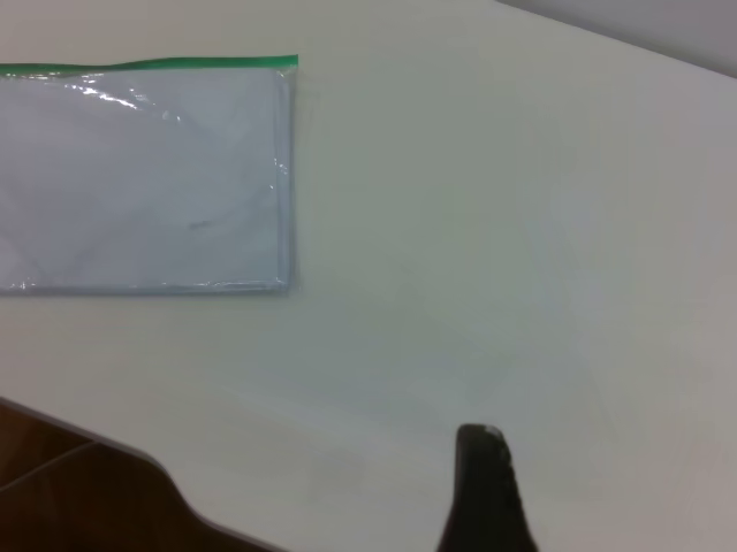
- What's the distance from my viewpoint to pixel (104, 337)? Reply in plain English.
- It's about 47.6 cm away.
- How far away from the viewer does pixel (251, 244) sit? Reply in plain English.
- Looks like 52.7 cm.
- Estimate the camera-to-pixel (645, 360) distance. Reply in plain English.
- Somewhere near 51.9 cm.
